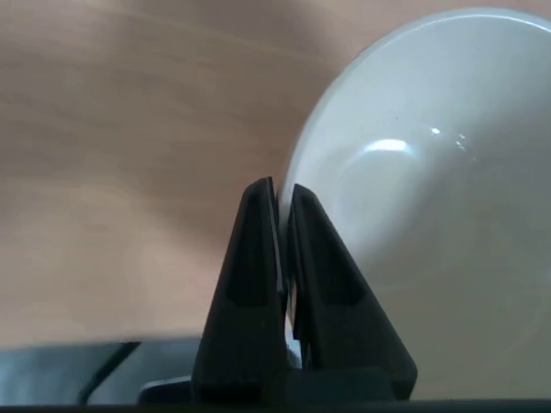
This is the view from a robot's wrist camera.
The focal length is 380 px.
How far off is the bowl near 459,218 from the surface at 474,163, in centimeters? Number only. 2.6
How far into the scene is the surface at 243,180, counting from the camera, in centimeters? Number only. 18.0
Estimate depth: the surface at 70,252. (Unit: centimeters) Number only. 13.9
Tell me how far it is between the surface at 79,96 and the surface at 490,142. (Unit: centimeters) Number only. 17.7
Is the bowl near 459,218 less than 9 centimetres away from where the picture was taken? (Y/N) N.
Is it the case that the surface at 79,96 lies farther from the camera than the surface at 489,238? (Y/N) N.
I'd like the distance from the camera to the surface at 490,142. (Unit: centimeters) Number only. 17.1
how far away is the surface at 520,62 from the camera in this shot
(Unit: centimeters) Number only. 14.2
